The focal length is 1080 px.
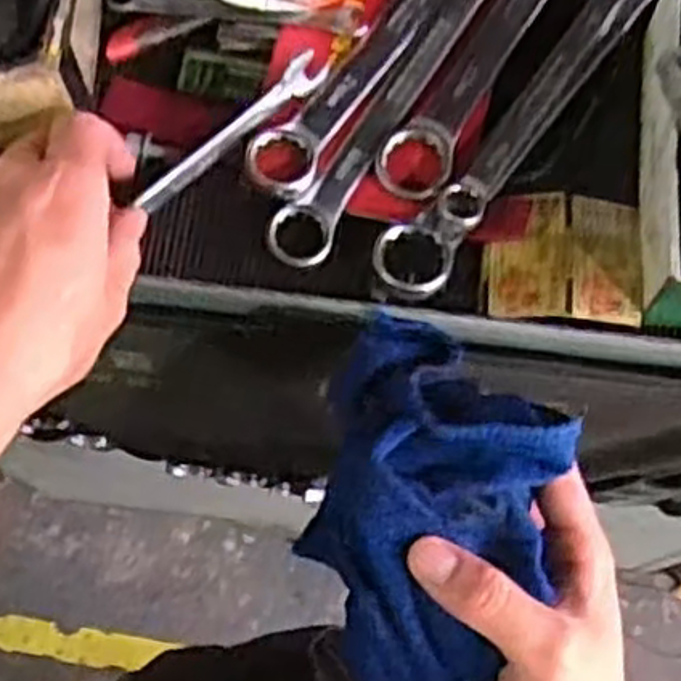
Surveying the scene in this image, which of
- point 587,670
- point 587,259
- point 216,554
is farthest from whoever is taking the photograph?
point 216,554

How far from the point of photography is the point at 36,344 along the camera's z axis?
382 mm

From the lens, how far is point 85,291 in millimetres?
400

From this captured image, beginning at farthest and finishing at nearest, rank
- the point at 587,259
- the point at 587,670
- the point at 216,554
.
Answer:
the point at 216,554
the point at 587,259
the point at 587,670

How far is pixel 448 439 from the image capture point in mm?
376

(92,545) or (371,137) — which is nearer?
(371,137)

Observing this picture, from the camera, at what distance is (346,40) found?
1.646 ft

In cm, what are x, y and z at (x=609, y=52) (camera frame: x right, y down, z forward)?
(12.3, -13.0, 50.5)

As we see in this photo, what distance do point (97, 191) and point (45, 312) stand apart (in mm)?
55

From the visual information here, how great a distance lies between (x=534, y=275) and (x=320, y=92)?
0.12 m

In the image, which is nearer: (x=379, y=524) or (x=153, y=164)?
(x=379, y=524)

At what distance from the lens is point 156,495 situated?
4.672 feet

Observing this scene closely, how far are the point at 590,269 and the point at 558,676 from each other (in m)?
0.18

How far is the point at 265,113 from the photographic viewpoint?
0.48 m

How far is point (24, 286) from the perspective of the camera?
38.1 centimetres

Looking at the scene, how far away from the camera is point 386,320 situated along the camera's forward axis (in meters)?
0.46

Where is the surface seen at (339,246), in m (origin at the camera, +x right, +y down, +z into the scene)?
(0.000, -0.040, 0.479)

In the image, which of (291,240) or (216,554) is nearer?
(291,240)

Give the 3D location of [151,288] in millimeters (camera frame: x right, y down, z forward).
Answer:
(-82, -22, 476)

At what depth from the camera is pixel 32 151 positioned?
41.8 cm

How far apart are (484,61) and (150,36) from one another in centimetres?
15.2

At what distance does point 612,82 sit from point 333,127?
5.11 inches

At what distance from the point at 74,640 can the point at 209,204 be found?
103.8 centimetres
